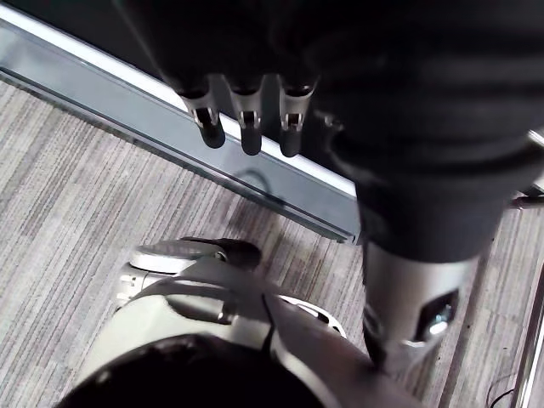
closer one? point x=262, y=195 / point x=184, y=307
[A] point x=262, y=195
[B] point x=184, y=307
B
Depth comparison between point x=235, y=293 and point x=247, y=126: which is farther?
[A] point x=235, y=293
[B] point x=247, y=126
B
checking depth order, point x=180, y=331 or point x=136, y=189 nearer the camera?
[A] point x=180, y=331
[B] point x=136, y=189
A
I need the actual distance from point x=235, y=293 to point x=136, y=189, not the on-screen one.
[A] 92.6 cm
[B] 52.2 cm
B
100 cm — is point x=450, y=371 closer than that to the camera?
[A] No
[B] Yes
B
